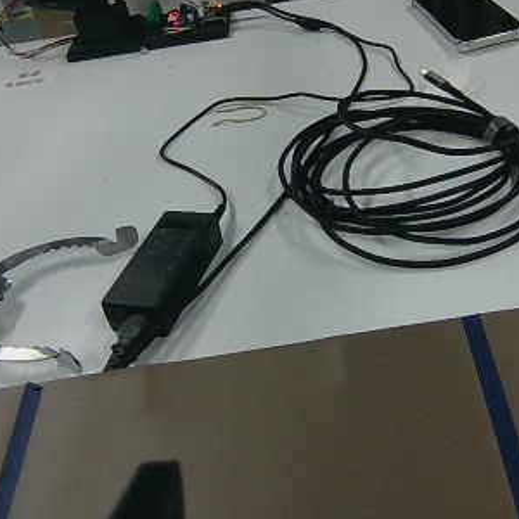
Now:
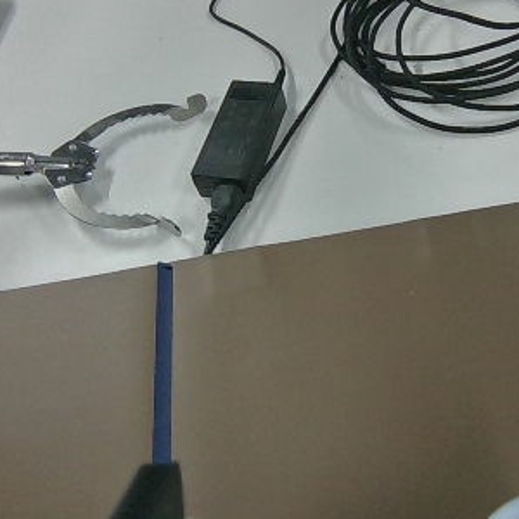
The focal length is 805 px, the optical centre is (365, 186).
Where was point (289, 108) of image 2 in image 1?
[225, 242]
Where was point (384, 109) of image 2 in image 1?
[327, 244]
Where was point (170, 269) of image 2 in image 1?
[38, 389]
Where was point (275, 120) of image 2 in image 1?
[207, 253]
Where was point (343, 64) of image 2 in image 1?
[289, 201]
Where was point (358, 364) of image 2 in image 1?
[239, 501]
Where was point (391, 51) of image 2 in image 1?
[338, 185]
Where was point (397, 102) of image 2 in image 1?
[341, 237]
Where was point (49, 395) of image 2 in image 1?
out of view
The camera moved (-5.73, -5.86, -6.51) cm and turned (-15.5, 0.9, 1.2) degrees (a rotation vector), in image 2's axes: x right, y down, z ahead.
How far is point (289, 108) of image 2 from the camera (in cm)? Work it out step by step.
In image 1: (225, 242)
Lens distortion: small
With the camera's turn undone = (225, 242) rotated by (15.5, -0.9, -1.2) degrees = (208, 25)
Parallax in y = 25 - 108 = -83 px
Pixels from centre = 25 - 186 = -161 px
Depth = (focal length * move down - pixels from centre * move ahead) / parallax = (805 * (-5.86) - (-161) * (-6.51)) / (-83) = (-4717.3 - 1048.11) / (-83) = -5765.41 / (-83) = 69.5 cm
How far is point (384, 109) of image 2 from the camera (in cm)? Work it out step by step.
In image 1: (327, 244)
Lens distortion: small
With the camera's turn undone = (327, 244) rotated by (15.5, -0.9, -1.2) degrees = (312, 25)
Parallax in y = 25 - 109 = -84 px
Pixels from centre = 25 - 186 = -161 px
Depth = (focal length * move down - pixels from centre * move ahead) / parallax = (805 * (-5.86) - (-161) * (-6.51)) / (-84) = (-4717.3 - 1048.11) / (-84) = -5765.41 / (-84) = 68.6 cm
